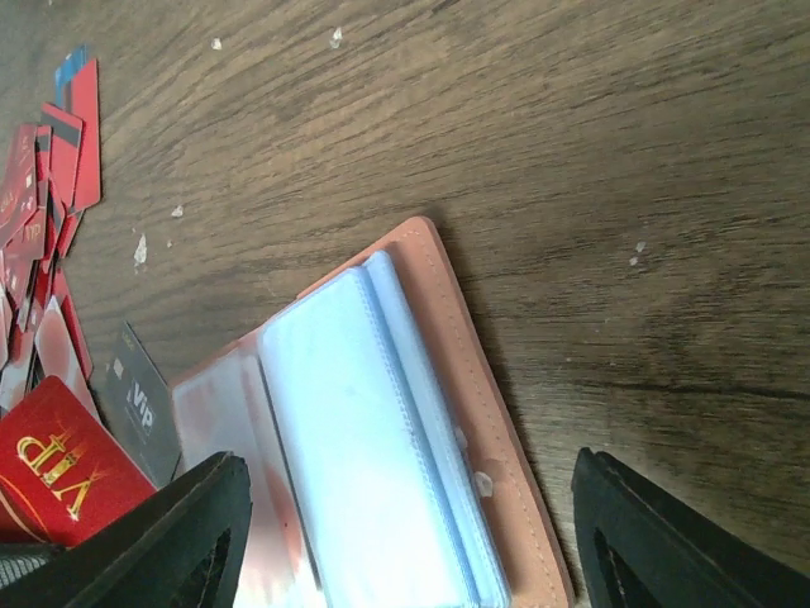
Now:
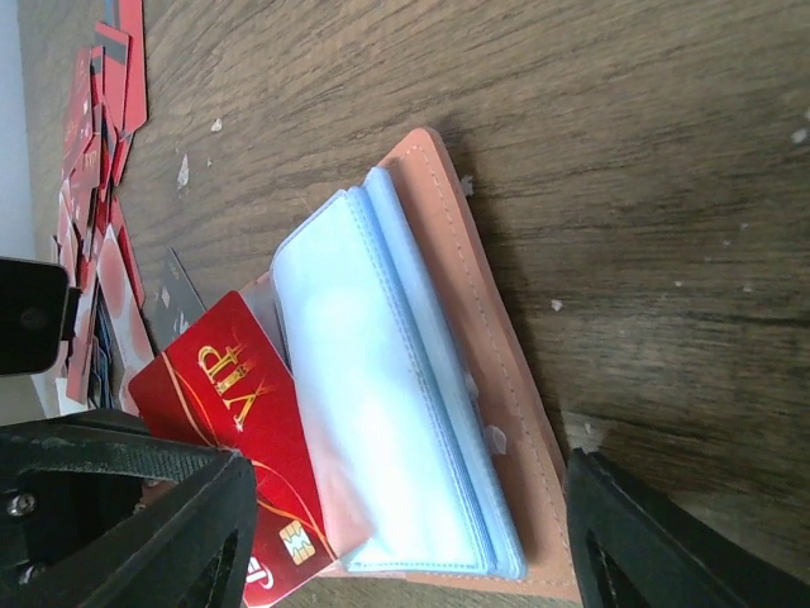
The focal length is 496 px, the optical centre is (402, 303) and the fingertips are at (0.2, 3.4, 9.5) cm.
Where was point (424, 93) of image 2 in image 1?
[373, 204]
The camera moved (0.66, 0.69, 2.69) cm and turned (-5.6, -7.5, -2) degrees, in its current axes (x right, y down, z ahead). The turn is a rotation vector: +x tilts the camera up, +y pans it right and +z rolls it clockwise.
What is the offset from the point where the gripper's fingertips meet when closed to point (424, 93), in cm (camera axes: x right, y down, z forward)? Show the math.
Same point in image 1: (373, 204)
Lens distortion: small
Without the rotation = (373, 204) rotated by (5.6, 7.5, 2) degrees = (443, 152)
Disparity in y = 152 - 93 = 59 px
Pixels from centre = 152 - 303 = -151 px
Depth = (focal length * move down - pixels from centre * move ahead) / disparity = (496 * 0.69 - (-151) * 2.69) / 59 = (342.24 - (-406.19)) / 59 = 748.43 / 59 = 12.7 cm
Right of the camera = (x - centre x) * depth / focal length = (424 - 402) * 12.7 / 496 = 0.6 cm
Down from the camera = (y - centre y) * depth / focal length = (93 - 303) * 12.7 / 496 = -5.4 cm
Offset = (right, down, depth) - fingertips = (0.6, -5.4, 12.7) - (0.2, 3.4, 9.5) = (0.4, -8.8, 3.2) cm
If I closed now, would that point be between the fingertips? no
